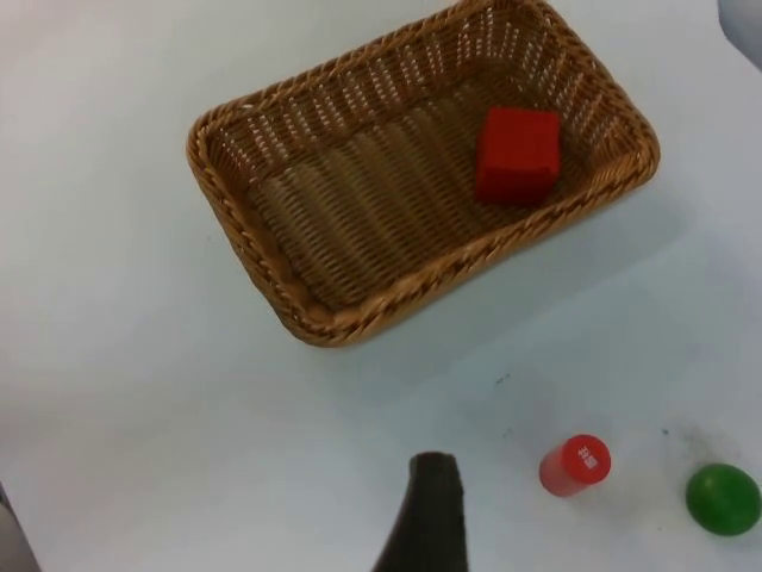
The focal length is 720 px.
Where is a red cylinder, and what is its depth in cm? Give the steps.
Pixel: (578, 464)
Endpoints: (563, 443), (585, 488)
Size in the image = √((585 - 563)² + (488 - 443)²) = 50 px
Actual size ≈ 2.8 cm
Distance from the camera = focal length · actual size / size in the image = 720 · 2.8 / 50 = 40.3 cm
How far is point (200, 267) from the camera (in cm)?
52.8
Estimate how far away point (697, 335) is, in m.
0.52
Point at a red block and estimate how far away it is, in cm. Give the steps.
Pixel: (519, 142)
Endpoints: (515, 204), (522, 110)
Size in the image = √((522 - 515)² + (204 - 110)²) = 94 px
Actual size ≈ 6.6 cm
Distance from the camera = focal length · actual size / size in the image = 720 · 6.6 / 94 = 50.6 cm
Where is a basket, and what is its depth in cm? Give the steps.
Pixel: (335, 173)
Endpoints: (237, 252), (592, 55)
Size in the image = √((592 - 237)² + (252 - 55)²) = 406 px
Actual size ≈ 29.4 cm
Distance from the camera = focal length · actual size / size in the image = 720 · 29.4 / 406 = 52.1 cm
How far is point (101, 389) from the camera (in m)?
0.49
